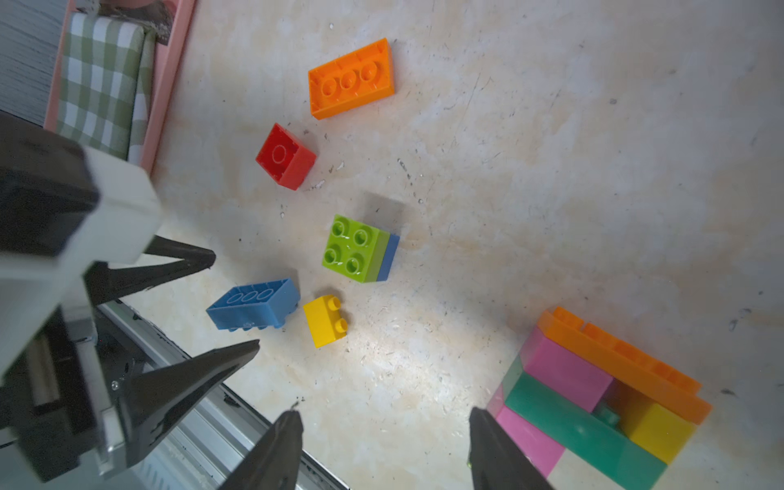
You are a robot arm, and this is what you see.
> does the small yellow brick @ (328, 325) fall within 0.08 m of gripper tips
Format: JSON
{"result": false}
